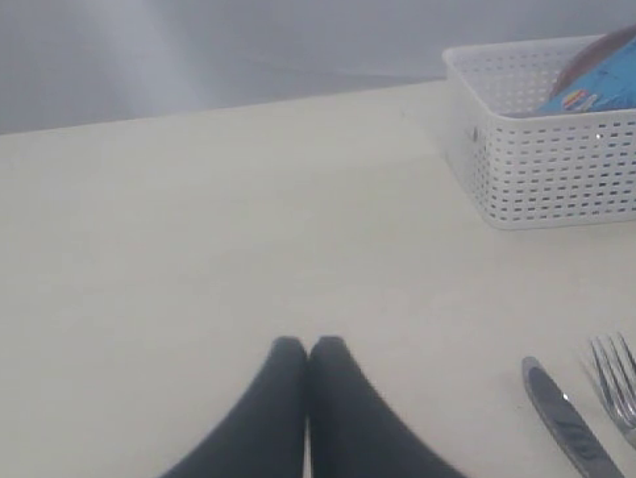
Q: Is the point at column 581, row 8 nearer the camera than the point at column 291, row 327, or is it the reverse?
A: point at column 291, row 327
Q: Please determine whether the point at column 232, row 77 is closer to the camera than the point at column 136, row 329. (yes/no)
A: no
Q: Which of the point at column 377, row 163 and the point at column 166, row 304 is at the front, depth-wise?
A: point at column 166, row 304
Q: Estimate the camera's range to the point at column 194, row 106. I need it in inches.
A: 30.1
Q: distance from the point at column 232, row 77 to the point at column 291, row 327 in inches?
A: 17.1
